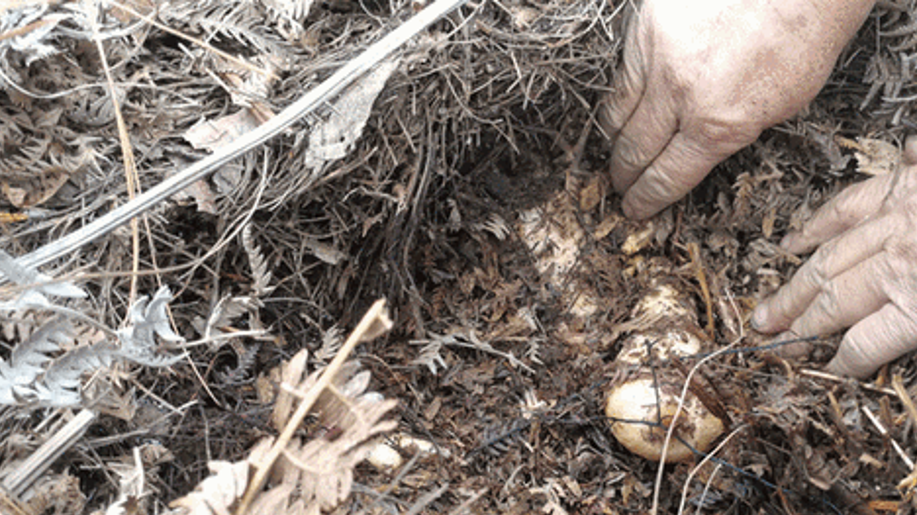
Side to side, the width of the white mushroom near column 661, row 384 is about 4.2 cm.
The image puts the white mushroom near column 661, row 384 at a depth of 60.5 cm.
